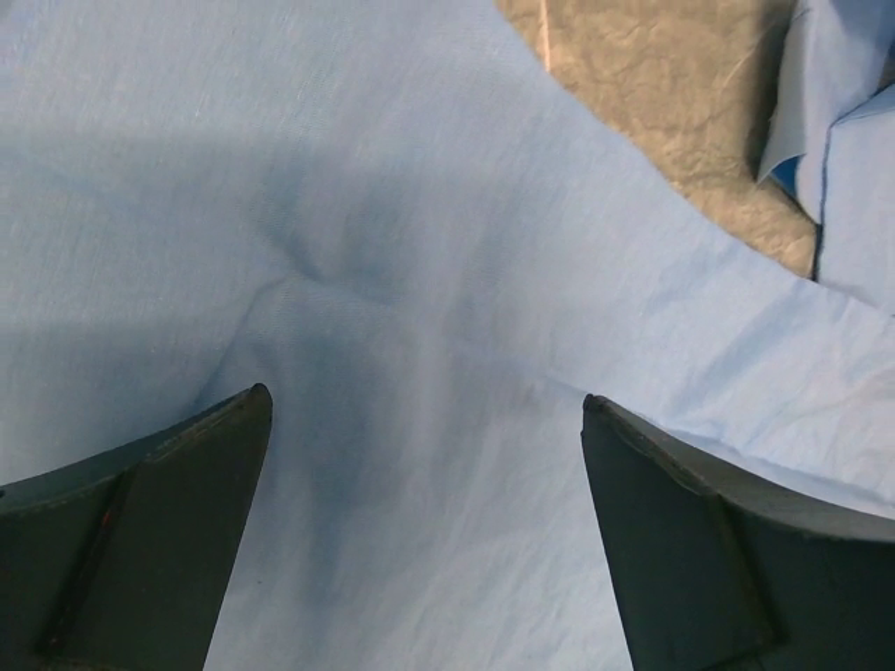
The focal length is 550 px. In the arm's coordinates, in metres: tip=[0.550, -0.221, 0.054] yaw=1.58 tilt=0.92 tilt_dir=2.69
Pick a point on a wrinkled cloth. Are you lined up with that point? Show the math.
Wrinkled cloth: pixel (343, 203)
Where the gripper would land, going straight down: (380, 386)
Error right in the image: about -0.013 m
Error up in the image: about 0.056 m
Image right, in the arm's axes = (cos(yaw), sin(yaw)) = (cos(1.58), sin(1.58)) = (-0.009, 1.000)
Image up, in the arm's axes = (-sin(yaw), cos(yaw)) = (-1.000, -0.009)
Move = error right * image right + error up * image up = -0.013 * (-0.009, 1.000) + 0.056 * (-1.000, -0.009) = (-0.056, -0.014) m
New position = tip + move = (0.550, -0.221) + (-0.056, -0.014) = (0.494, -0.235) m
Length of the move = sqrt((-0.056)^2 + (-0.014)^2) = 0.058 m
Lined up (within 0.02 m)? 0.058 >= 0.02, so no
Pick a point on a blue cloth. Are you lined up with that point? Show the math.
Blue cloth: pixel (831, 146)
Where the gripper would land, going straight down: (380, 386)
Error right in the image: about 0.239 m
Error up in the image: about 0.106 m
Image right, in the arm's axes = (cos(yaw), sin(yaw)) = (cos(1.58), sin(1.58)) = (-0.009, 1.000)
Image up, in the arm's axes = (-sin(yaw), cos(yaw)) = (-1.000, -0.009)
Move = error right * image right + error up * image up = 0.239 * (-0.009, 1.000) + 0.106 * (-1.000, -0.009) = (-0.108, 0.238) m
New position = tip + move = (0.550, -0.221) + (-0.108, 0.238) = (0.442, 0.017) m
Length of the move = sqrt((-0.108)^2 + 0.238^2) = 0.261 m
Lined up (within 0.02 m)? 0.261 >= 0.02, so no
